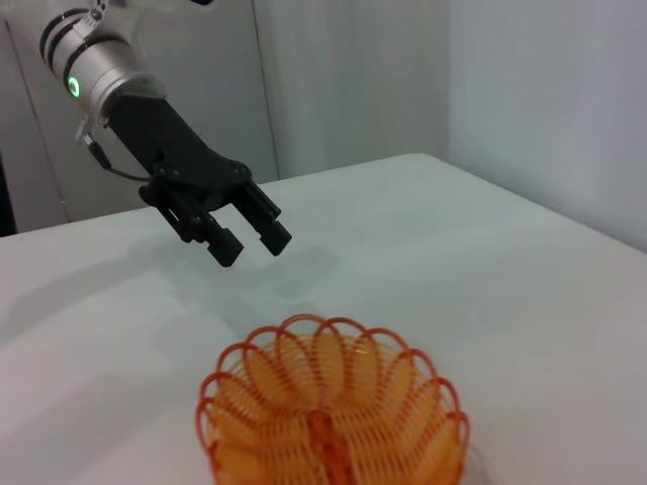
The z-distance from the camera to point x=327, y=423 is 37.6 cm.
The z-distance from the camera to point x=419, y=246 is 65.4 cm.
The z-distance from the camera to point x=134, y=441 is 41.0 cm.
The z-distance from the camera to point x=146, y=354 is 50.2 cm.
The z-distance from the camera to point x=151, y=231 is 73.3 cm.
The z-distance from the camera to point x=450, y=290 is 56.5 cm.
